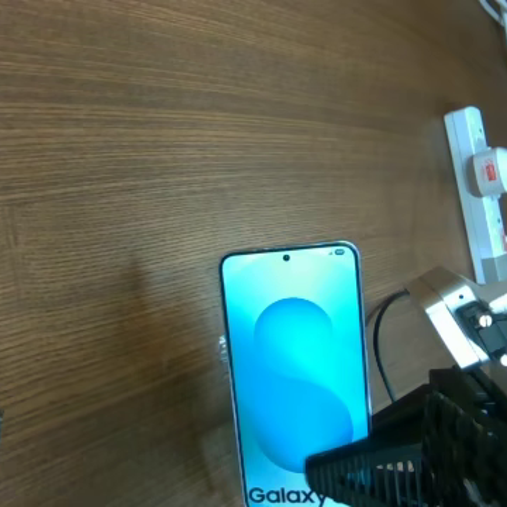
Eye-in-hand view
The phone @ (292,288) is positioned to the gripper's right.
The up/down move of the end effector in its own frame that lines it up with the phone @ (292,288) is 0.027m down.
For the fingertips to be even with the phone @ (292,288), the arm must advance 0.100m.
